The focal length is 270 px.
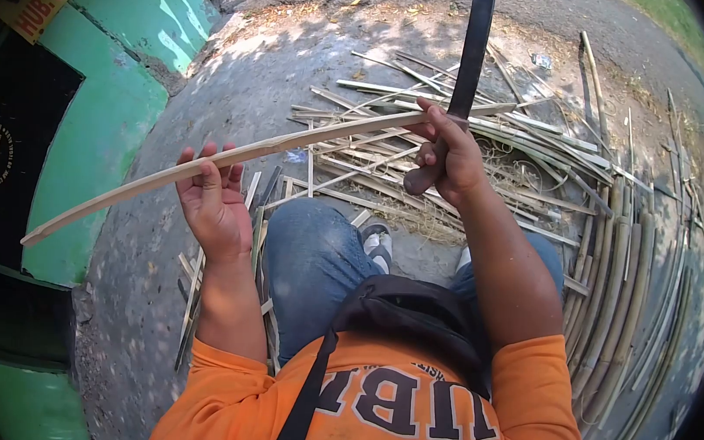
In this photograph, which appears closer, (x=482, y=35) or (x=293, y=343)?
(x=482, y=35)

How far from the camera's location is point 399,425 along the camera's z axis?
0.695 ft

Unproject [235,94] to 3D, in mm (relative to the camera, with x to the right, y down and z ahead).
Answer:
(-588, -637, 1163)

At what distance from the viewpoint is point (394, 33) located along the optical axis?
109.1 centimetres

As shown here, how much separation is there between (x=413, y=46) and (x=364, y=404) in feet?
4.34

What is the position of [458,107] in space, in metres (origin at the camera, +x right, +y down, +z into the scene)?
(0.140, -0.144, 0.307)

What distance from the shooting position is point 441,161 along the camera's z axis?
0.33 metres

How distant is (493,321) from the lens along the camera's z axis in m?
0.30

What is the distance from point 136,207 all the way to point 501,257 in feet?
5.07

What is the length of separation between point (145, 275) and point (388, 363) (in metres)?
1.18

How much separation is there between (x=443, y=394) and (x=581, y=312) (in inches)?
30.19

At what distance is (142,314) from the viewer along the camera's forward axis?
0.90m

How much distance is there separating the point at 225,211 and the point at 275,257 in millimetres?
191

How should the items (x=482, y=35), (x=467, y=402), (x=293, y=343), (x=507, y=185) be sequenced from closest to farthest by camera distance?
(x=467, y=402) → (x=482, y=35) → (x=293, y=343) → (x=507, y=185)

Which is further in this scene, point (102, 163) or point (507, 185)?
point (102, 163)

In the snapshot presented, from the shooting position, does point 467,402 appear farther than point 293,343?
No

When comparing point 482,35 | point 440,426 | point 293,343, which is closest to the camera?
point 440,426

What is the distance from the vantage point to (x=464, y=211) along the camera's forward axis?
1.093 feet

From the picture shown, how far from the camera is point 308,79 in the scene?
1109mm

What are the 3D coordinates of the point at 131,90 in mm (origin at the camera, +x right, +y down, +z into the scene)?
(-1326, -777, 1060)

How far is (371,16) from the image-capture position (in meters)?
1.15

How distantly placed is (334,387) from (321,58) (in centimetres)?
133.2

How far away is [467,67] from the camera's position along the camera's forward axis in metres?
0.28
